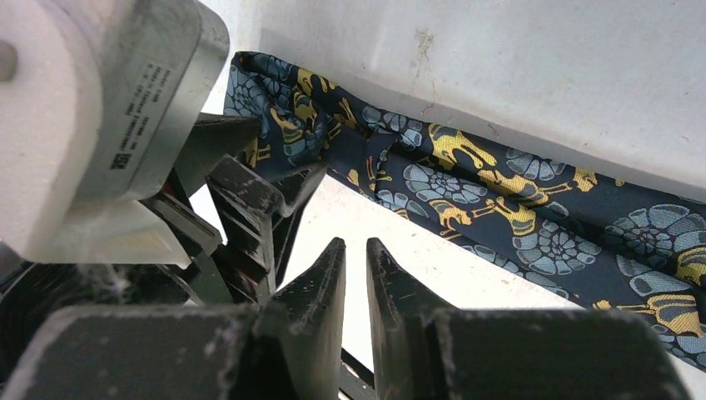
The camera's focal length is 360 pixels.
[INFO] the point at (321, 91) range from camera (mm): 217
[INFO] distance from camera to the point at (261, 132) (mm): 214
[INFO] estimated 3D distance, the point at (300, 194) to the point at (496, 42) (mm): 113
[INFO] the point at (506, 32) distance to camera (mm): 157
